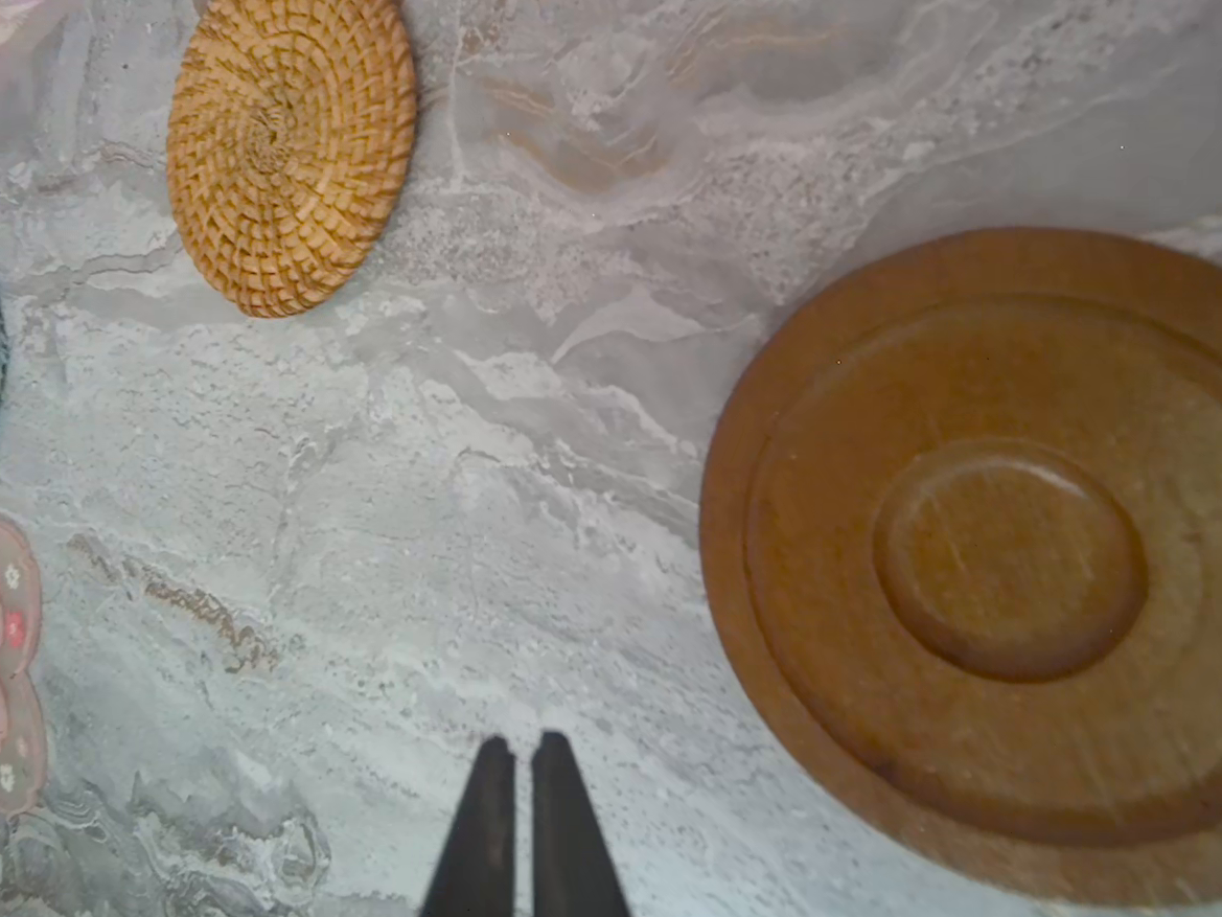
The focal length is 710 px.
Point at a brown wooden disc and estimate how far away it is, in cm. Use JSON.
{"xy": [1088, 543], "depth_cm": 12.5}
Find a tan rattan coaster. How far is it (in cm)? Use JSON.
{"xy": [294, 98], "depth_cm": 21.6}
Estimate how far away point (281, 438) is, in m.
0.227
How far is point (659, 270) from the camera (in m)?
0.167
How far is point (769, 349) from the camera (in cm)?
14.5
